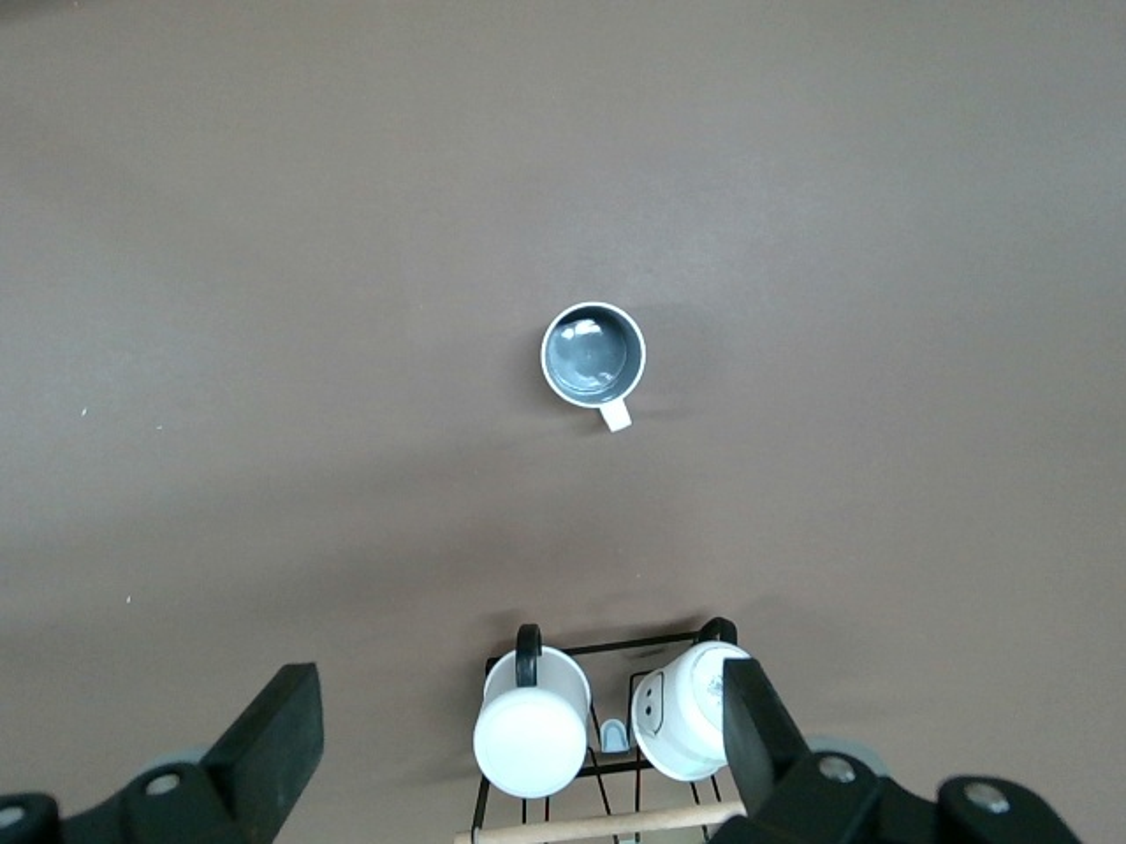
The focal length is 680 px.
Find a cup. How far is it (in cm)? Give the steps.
Pixel: (530, 734)
Edges: (517, 797), (551, 648)
Size in pixels = √((551 − 517)² + (797 − 648)²) = 153 px
Real size ≈ 11.9 cm
Distance = focal length × real size / size in pixels = 680 × 11.9 / 153 = 52.9 cm
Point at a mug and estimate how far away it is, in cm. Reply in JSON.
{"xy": [678, 702], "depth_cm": 50.7}
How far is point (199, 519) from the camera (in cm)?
64.5
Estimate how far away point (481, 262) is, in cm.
61.4
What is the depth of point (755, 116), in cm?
59.6
